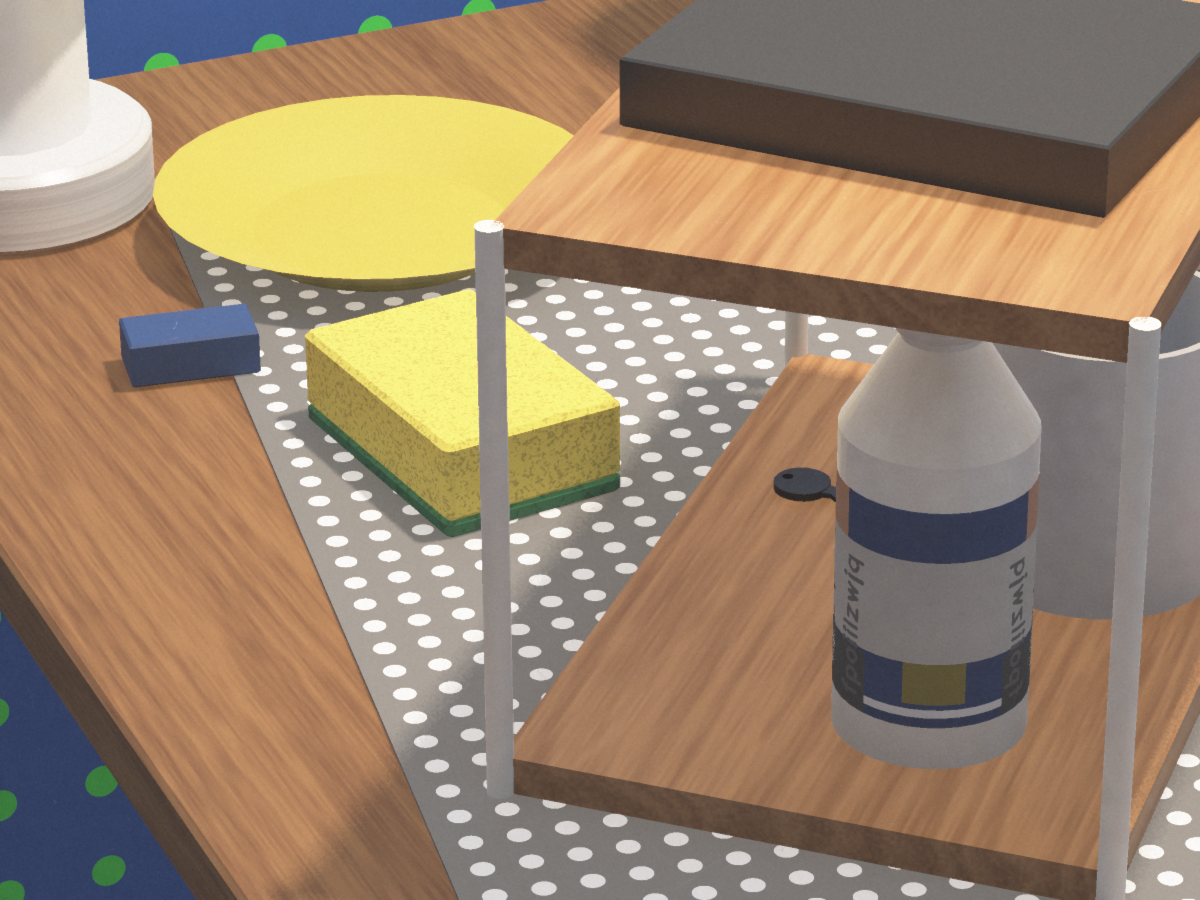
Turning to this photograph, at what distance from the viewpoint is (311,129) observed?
174.1cm

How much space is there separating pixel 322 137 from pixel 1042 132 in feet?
1.891

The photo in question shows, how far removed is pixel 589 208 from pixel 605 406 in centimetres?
24.7

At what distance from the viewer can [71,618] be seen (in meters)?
1.413

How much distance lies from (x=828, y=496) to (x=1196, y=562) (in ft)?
0.459

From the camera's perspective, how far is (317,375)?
1.523m

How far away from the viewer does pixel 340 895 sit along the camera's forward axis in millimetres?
1262

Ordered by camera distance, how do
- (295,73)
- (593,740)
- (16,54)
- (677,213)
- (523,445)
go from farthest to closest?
1. (295,73)
2. (16,54)
3. (523,445)
4. (593,740)
5. (677,213)

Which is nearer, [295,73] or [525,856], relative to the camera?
[525,856]

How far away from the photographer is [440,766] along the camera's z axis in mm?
1325

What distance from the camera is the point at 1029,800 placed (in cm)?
128.0

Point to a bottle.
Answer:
[934,555]

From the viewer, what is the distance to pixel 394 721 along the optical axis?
1.349 metres

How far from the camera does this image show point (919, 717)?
1.288 metres

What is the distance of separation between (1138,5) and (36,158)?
540mm

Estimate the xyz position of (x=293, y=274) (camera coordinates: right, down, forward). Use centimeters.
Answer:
(-11.9, -6.8, 160.6)

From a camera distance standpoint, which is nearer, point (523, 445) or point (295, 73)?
point (523, 445)

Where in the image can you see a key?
(803, 485)

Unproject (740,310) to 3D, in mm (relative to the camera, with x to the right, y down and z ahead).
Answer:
(55, -55, 1621)
